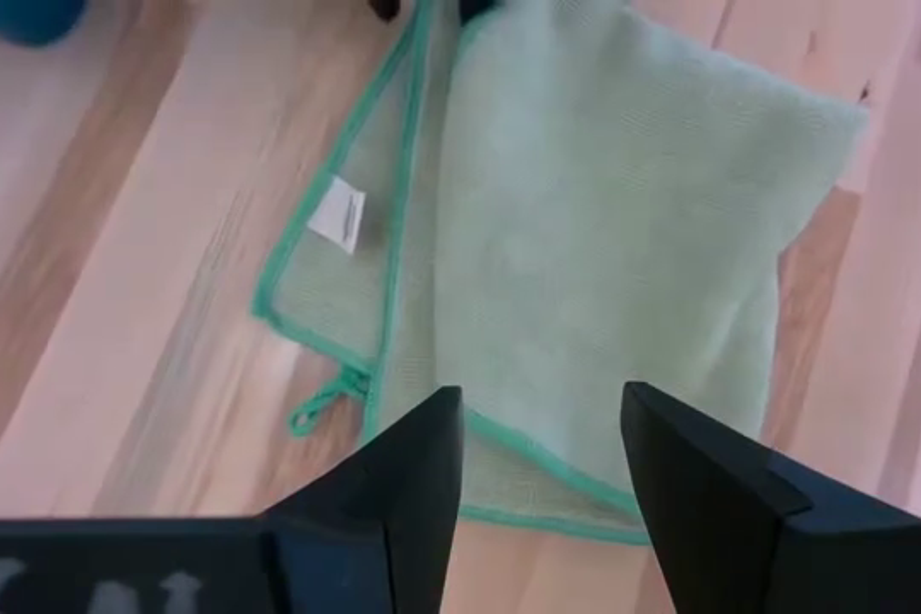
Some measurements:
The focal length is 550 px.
The three-part move needed to put the fingertips on the small white tag is 7.4 centimeters left, 1.4 centimeters up and 14.0 centimeters forward.
